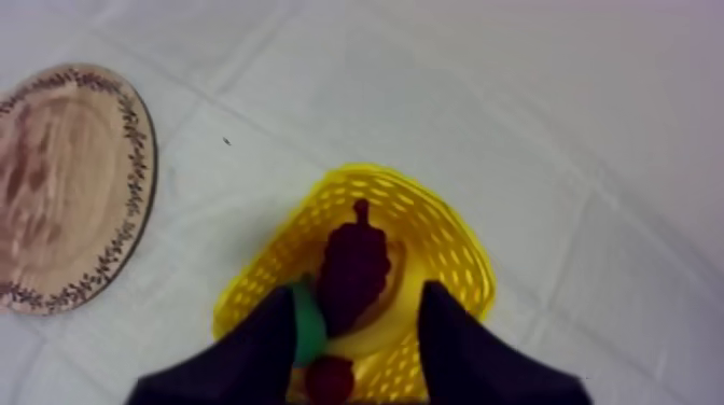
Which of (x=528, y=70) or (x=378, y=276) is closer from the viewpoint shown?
(x=378, y=276)

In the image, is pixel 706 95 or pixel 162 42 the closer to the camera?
pixel 706 95

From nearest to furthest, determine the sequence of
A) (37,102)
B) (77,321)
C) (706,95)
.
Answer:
(706,95) < (77,321) < (37,102)

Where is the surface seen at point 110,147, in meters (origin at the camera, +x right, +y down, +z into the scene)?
(-0.288, -0.062, 0.390)

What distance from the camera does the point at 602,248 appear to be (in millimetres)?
455

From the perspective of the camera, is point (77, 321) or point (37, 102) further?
point (37, 102)

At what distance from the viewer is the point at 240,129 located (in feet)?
1.395

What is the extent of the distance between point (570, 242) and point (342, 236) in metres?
0.270

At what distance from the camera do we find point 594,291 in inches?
17.40

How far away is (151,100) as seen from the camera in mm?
415

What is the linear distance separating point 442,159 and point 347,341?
0.216 meters

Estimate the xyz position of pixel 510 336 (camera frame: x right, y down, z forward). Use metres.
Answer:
(0.145, 0.142, 0.415)

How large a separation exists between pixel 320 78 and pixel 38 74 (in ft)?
1.228

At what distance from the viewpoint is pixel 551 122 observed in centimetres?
47.9

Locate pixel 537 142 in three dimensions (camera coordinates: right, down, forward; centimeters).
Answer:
(19.6, -7.3, 47.3)

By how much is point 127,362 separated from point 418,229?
0.323 m

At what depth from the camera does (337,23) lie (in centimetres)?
47.1

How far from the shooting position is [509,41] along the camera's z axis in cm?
42.2

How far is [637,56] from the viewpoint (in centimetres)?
33.8

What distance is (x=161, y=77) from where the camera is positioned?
1.388 ft

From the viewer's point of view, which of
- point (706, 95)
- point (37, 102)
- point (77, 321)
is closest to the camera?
point (706, 95)

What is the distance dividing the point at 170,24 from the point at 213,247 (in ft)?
0.931

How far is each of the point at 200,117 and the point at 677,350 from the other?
678mm
